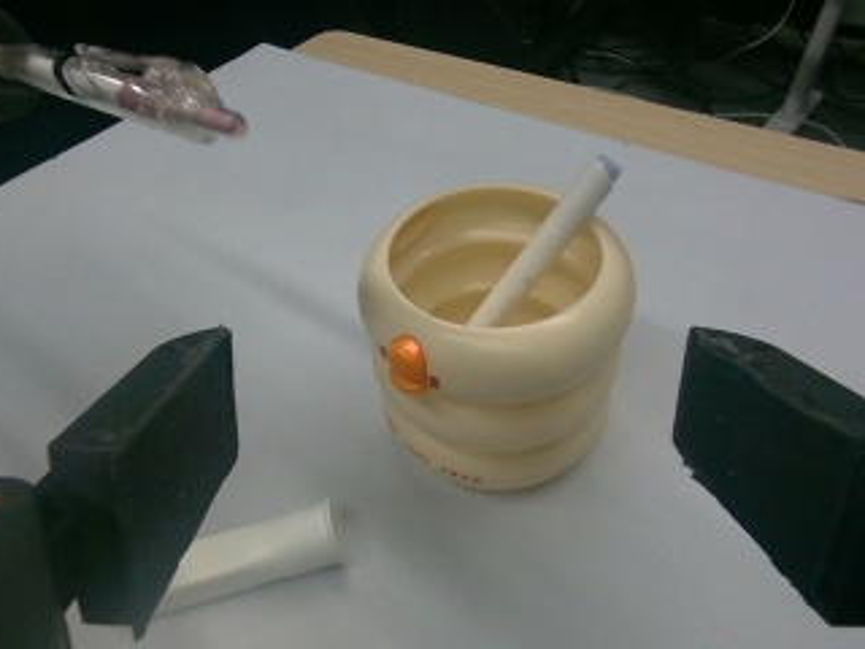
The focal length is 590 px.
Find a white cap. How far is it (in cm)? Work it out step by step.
Location: (250, 555)
Edge pixels: (234, 527), (251, 587)
Size in the image = √((251 - 234)² + (587 - 527)²) = 62 px
Actual size ≈ 2.4 cm
Distance = focal length · actual size / size in the image = 590 · 2.4 / 62 = 22.8 cm
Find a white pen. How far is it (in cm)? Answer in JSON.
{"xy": [547, 244], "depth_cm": 22.0}
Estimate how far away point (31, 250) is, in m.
0.42
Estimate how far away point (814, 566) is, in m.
0.07
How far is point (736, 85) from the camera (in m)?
1.54
